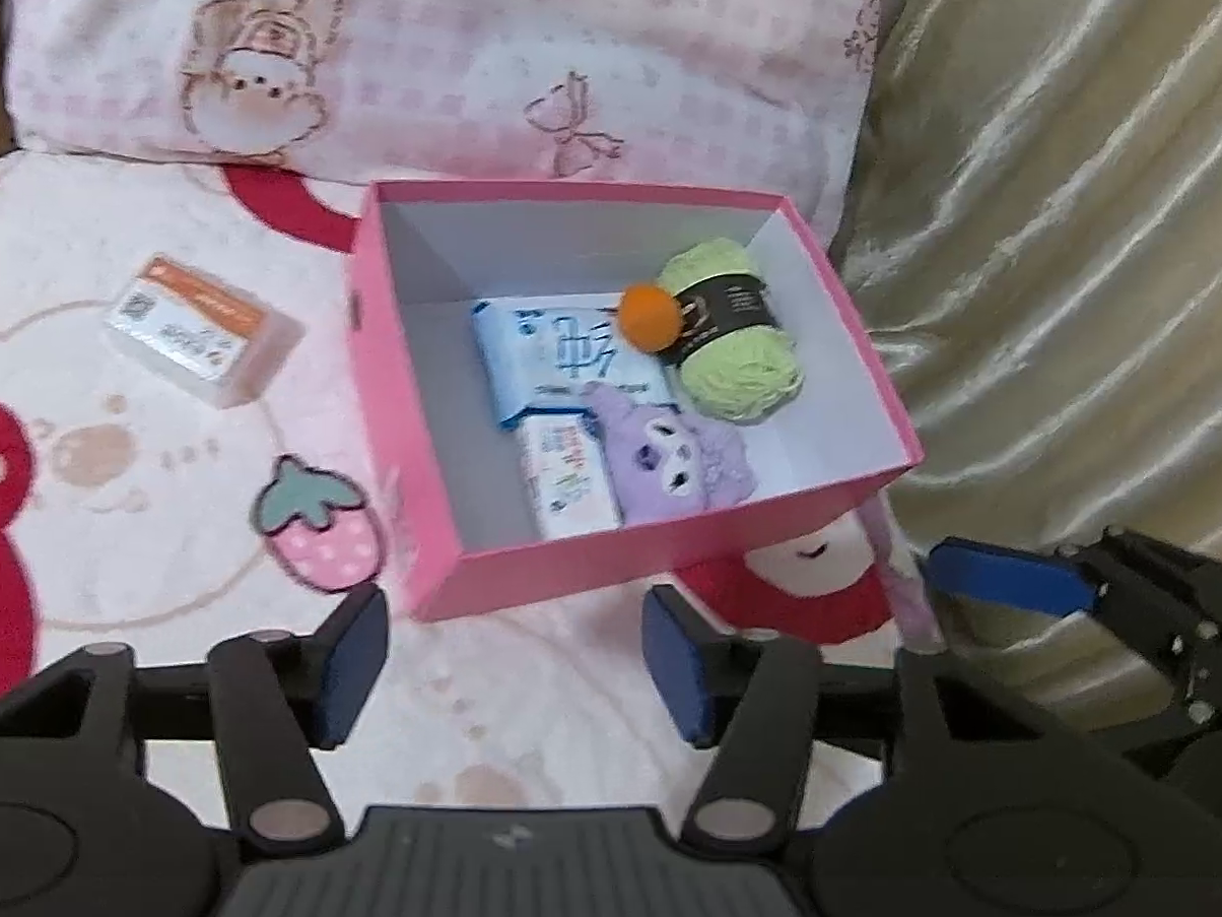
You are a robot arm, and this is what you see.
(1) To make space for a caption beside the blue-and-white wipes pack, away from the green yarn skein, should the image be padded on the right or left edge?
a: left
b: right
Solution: a
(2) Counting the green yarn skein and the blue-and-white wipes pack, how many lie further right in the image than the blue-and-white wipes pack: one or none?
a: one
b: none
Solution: a
